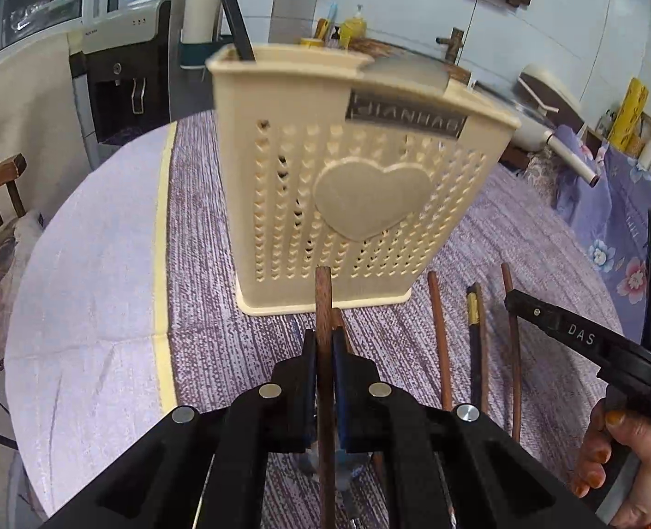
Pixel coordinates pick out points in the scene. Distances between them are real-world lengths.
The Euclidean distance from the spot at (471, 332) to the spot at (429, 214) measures 118 mm.
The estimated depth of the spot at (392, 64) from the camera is 80 mm.
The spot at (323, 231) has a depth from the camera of 137 mm.
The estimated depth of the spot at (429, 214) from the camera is 142 mm.
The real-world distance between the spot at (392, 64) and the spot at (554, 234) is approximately 437 mm.
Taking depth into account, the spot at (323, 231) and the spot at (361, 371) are 71 mm apart.
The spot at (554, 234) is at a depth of 346 mm.
